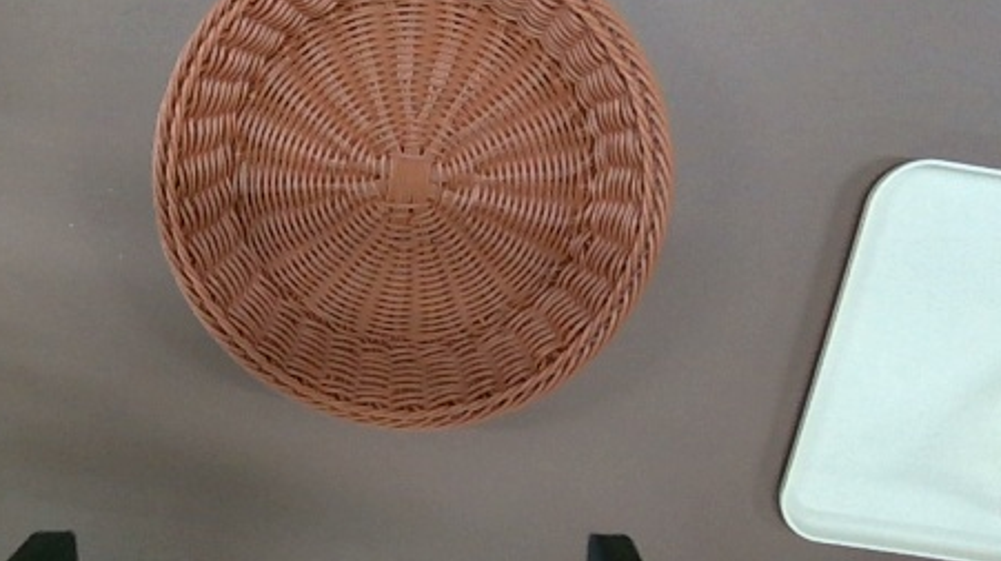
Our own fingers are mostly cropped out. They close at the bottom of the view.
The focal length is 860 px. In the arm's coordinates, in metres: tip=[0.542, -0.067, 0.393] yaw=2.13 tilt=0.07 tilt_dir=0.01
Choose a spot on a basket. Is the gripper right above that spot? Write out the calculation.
Basket: pixel (413, 171)
Going straight down, the gripper lands at: (403, 215)
Error right in the image: about 0.006 m
Error up in the image: about 0.028 m
Image right, in the arm's axes = (cos(yaw), sin(yaw)) = (cos(2.13), sin(2.13)) = (-0.531, 0.848)
Image up, in the arm's axes = (-sin(yaw), cos(yaw)) = (-0.848, -0.531)
Move = error right * image right + error up * image up = 0.006 * (-0.531, 0.848) + 0.028 * (-0.848, -0.531) = (-0.027, -0.010) m
Goal = tip + move = (0.542, -0.067) + (-0.027, -0.010) = (0.515, -0.077) m
Distance to move = sqrt((-0.027)^2 + (-0.010)^2) = 0.029 m
Lined up (within 0.02 m)? 0.029 >= 0.02, so no
